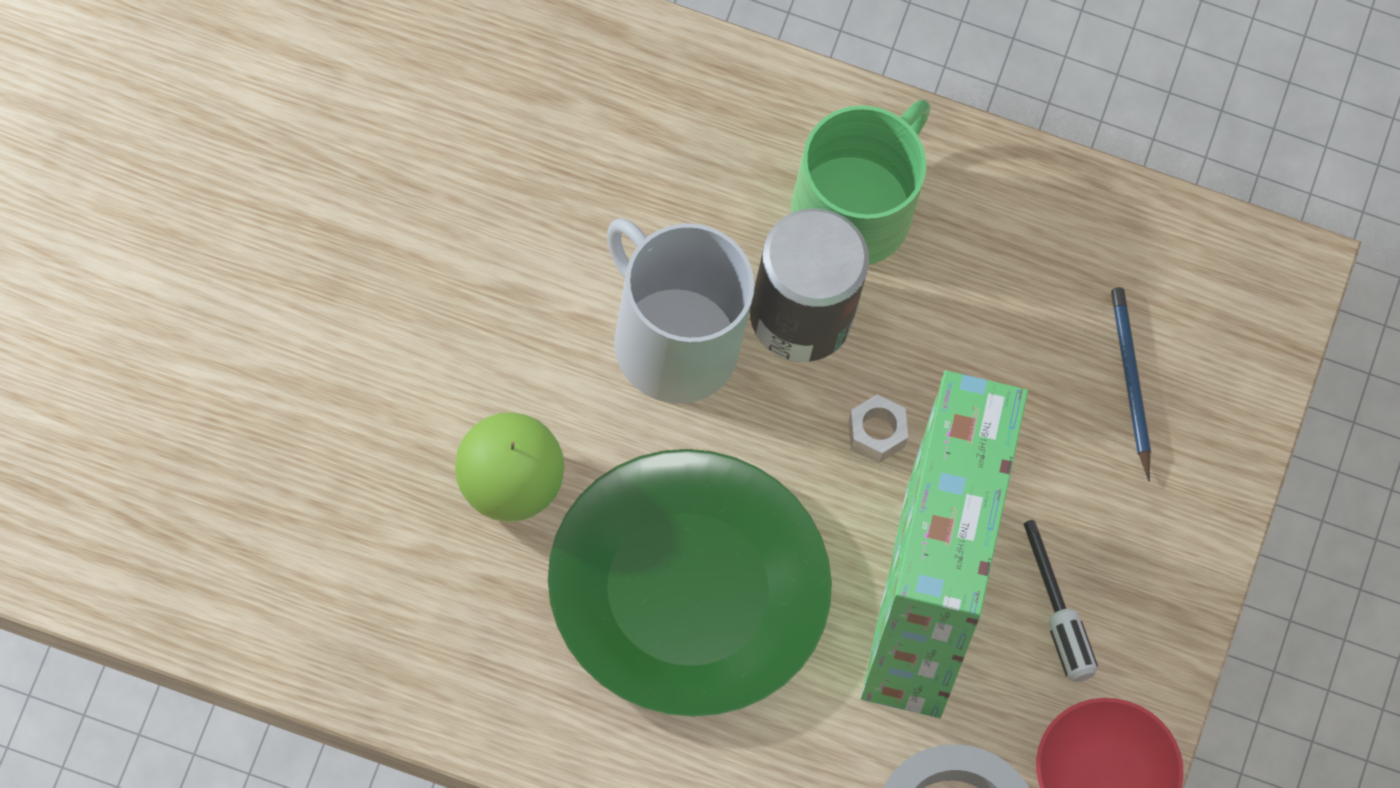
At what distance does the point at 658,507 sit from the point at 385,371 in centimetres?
21.7

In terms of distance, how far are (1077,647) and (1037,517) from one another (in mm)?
109

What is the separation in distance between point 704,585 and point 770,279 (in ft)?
0.716

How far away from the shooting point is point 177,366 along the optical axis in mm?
3842

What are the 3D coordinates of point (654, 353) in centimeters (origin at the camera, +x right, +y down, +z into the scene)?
(-3.2, -2.8, 379.3)

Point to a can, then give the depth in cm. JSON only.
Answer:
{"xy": [808, 285], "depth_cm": 378.6}

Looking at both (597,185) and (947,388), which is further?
(597,185)

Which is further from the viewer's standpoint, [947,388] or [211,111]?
[211,111]

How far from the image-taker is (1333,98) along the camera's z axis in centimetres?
487.1

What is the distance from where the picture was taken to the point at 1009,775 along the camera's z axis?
3754 millimetres

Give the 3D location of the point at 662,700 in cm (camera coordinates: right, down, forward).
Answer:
(-2.6, 21.1, 376.1)

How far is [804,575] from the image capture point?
3.808 metres

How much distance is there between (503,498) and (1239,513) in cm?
52.7

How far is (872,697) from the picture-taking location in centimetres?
378.1

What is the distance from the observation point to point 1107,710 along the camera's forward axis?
12.414 ft

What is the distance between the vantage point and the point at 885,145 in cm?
391.0

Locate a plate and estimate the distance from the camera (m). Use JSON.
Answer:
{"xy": [689, 582], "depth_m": 3.809}

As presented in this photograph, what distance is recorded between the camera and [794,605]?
12.471 feet
